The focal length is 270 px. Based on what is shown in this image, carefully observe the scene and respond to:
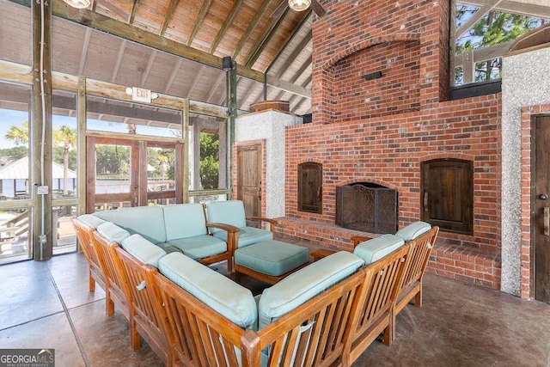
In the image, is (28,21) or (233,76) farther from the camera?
(233,76)

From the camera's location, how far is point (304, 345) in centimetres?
123

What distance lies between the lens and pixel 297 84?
7.42 m

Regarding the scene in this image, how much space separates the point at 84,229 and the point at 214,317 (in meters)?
2.04

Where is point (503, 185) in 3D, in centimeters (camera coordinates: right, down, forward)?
(250, 2, 293)

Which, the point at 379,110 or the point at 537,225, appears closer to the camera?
the point at 537,225

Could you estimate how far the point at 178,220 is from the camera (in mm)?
3527

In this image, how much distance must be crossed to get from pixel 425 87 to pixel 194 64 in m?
4.63

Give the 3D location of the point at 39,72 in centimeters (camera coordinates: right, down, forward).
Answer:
(-349, -164, 397)

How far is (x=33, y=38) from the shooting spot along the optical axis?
3.89m

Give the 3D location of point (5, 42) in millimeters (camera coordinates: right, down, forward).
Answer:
(-3938, -2060, 3912)

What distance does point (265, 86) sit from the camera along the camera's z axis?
6945 millimetres

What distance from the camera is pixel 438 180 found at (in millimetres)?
3807

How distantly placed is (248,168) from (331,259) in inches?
193

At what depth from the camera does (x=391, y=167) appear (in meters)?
4.24

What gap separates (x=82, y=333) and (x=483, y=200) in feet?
14.9

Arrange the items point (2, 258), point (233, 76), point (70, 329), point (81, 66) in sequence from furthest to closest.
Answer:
point (233, 76) → point (81, 66) → point (2, 258) → point (70, 329)

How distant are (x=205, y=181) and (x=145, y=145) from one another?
1525 millimetres

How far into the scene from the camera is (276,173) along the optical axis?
18.9 ft

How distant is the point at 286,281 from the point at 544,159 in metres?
3.10

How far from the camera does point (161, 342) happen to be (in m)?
1.66

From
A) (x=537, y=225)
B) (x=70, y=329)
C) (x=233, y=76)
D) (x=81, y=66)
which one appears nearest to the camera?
(x=70, y=329)

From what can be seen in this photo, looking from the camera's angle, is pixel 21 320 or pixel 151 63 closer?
pixel 21 320
